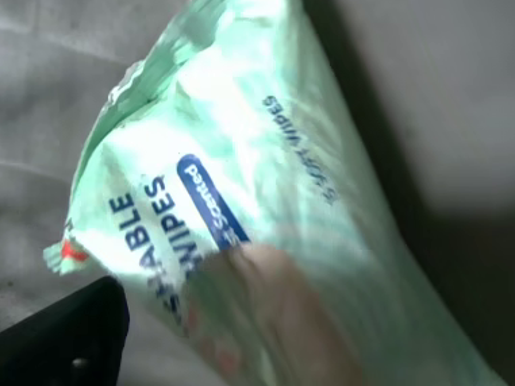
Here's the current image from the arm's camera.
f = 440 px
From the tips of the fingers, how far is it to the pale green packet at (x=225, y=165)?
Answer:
Around 3.9 centimetres to the pale green packet at (x=225, y=165).
